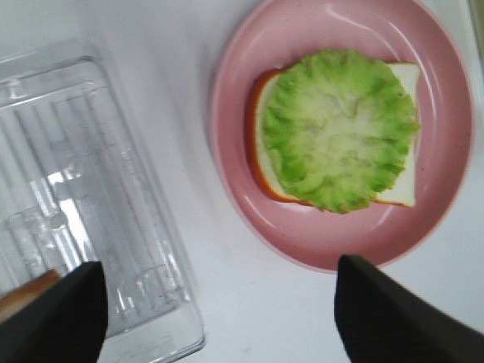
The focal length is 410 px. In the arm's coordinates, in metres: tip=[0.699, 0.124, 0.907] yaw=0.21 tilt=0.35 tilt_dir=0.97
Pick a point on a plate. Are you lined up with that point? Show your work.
Plate: at (393, 30)
Spot straight below the gripper: (149, 194)
Offset right in the image ≈ 0.182 m
Offset up in the image ≈ 0.123 m
Image right, in the arm's axes = (cos(yaw), sin(yaw)) = (cos(0.21), sin(0.21)) = (0.978, 0.208)
Image up, in the arm's axes = (-sin(yaw), cos(yaw)) = (-0.208, 0.978)
Move = offset right × image right + offset up × image up = 0.182 × (0.978, 0.208) + 0.123 × (-0.208, 0.978) = (0.152, 0.158) m
New position = tip + move = (0.699, 0.124) + (0.152, 0.158) = (0.851, 0.282) m
Distance to move = √(0.152² + 0.158²) = 0.219 m
Lined up (within 0.02 m)? 0.219 ≥ 0.02, so no
